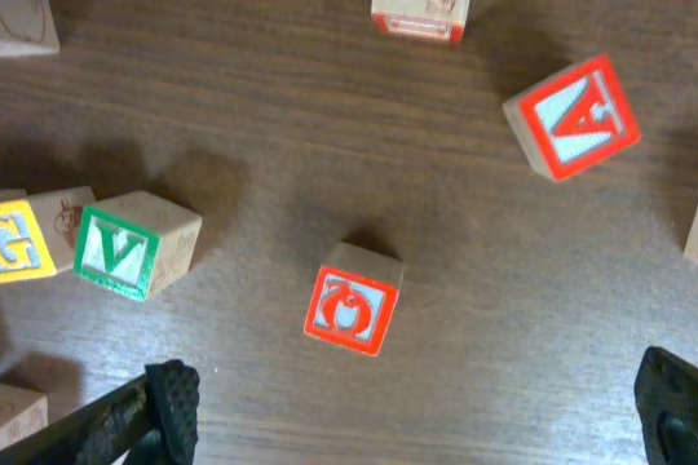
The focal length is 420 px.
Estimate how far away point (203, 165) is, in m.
0.181
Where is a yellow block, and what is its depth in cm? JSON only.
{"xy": [20, 256], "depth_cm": 16.3}
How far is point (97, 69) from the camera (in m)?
0.174
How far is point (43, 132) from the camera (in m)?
0.183
